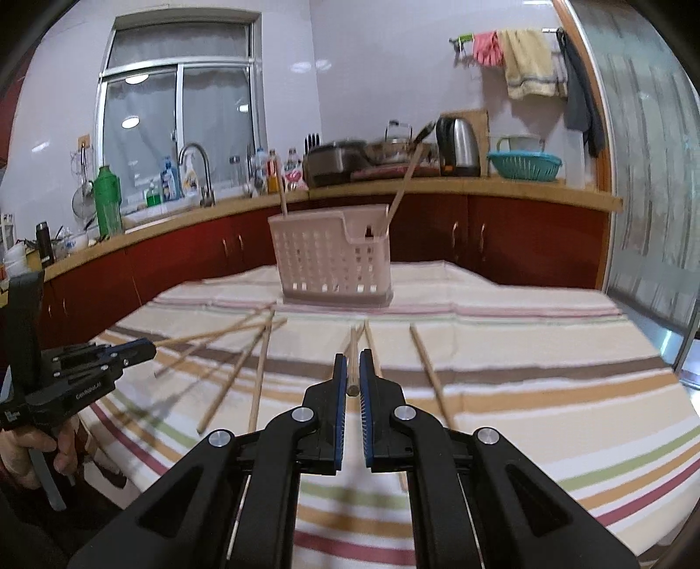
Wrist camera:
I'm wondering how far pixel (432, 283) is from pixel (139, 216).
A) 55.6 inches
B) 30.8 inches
A
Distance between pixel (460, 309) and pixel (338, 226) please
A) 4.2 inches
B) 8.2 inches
B
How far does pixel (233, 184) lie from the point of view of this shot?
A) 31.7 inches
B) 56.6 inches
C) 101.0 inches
B
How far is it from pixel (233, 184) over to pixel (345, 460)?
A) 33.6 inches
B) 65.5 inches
B
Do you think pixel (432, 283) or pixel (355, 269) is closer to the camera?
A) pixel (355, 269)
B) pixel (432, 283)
A
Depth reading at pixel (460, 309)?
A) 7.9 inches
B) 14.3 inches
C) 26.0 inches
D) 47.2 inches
B
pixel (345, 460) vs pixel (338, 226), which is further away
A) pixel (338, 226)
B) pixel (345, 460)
A
